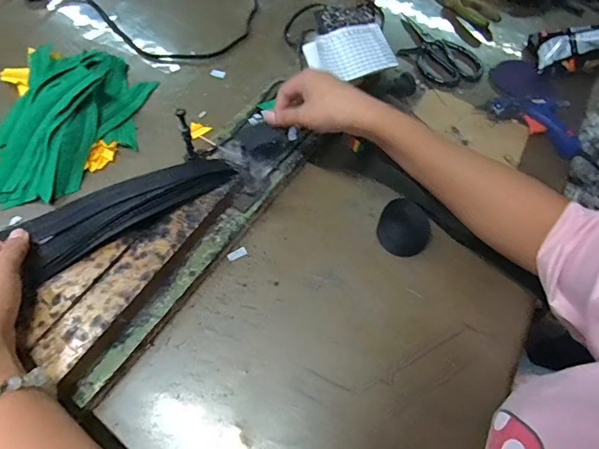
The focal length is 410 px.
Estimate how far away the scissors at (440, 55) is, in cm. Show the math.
Opposite edges: (402, 24), (483, 67)
Physical size parallel to the image plane ≈ 14.8 cm
Size in the image = √((483 - 402)² + (67 - 24)²) = 92 px
Depth = focal length × physical size / size in the image = 410 × 14.8 / 92 = 66.0 cm
